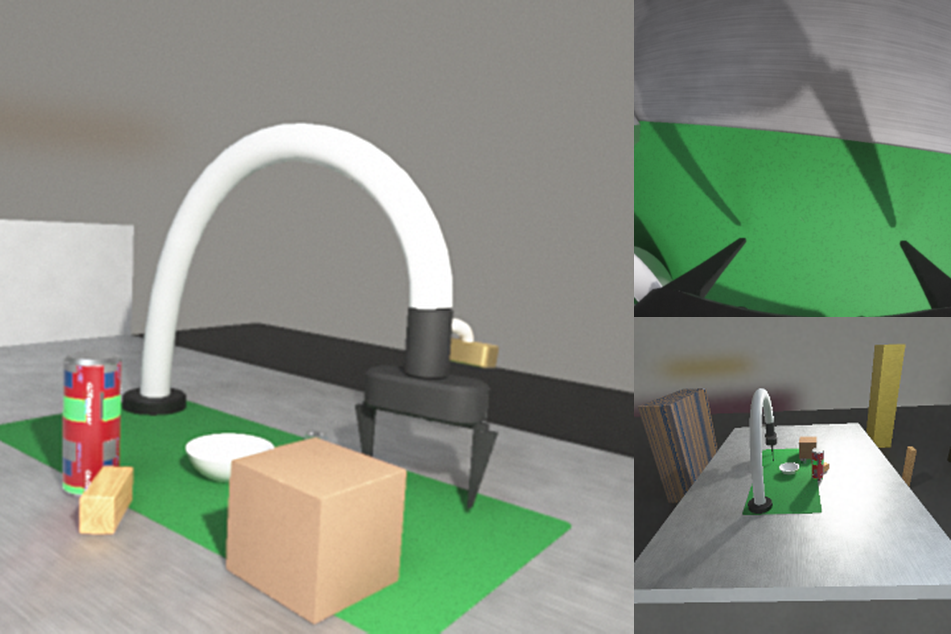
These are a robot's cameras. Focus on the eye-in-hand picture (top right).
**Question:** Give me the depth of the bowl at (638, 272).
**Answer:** About 7 inches

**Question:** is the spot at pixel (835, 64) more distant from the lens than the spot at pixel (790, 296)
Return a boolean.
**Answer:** False

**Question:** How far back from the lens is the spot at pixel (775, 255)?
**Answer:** About 6 inches

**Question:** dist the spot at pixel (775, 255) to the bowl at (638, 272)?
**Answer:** About 8 inches

